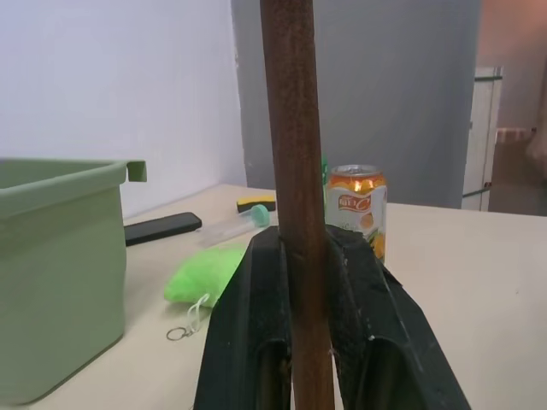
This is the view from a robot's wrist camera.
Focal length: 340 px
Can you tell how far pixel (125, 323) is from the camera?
29.8 cm
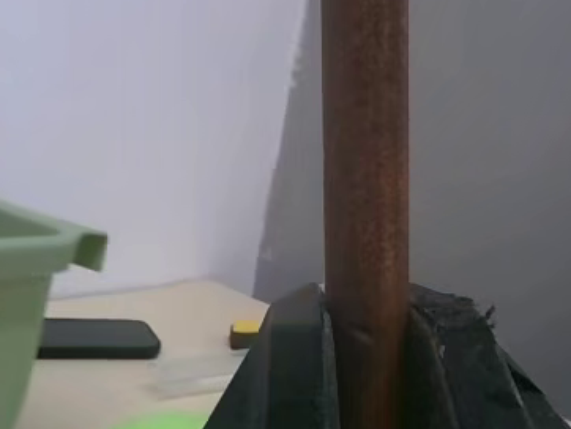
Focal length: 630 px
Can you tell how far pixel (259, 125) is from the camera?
89.9 cm
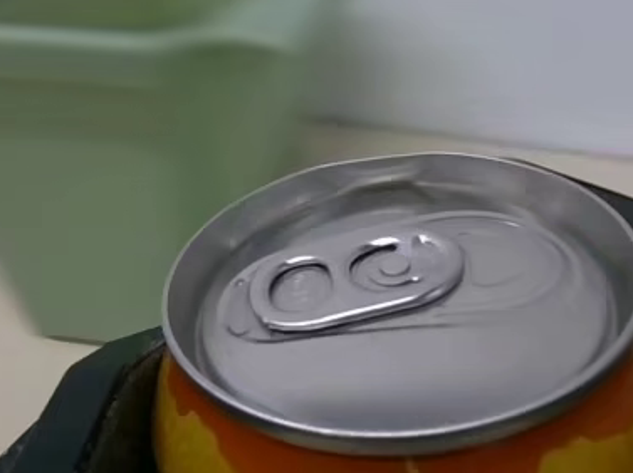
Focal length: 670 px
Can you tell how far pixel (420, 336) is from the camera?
7.0 cm
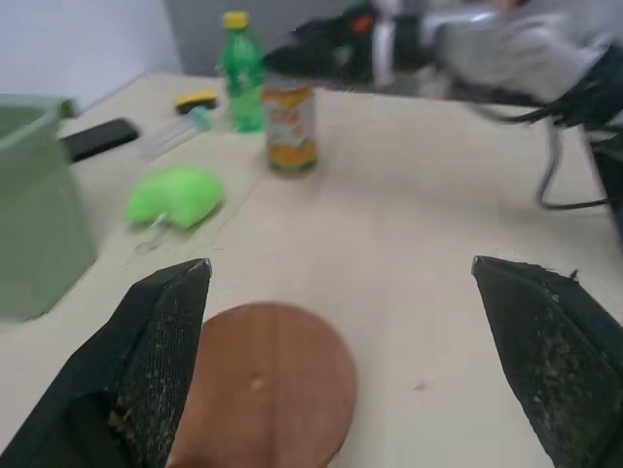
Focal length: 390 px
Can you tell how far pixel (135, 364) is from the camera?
6.1 cm
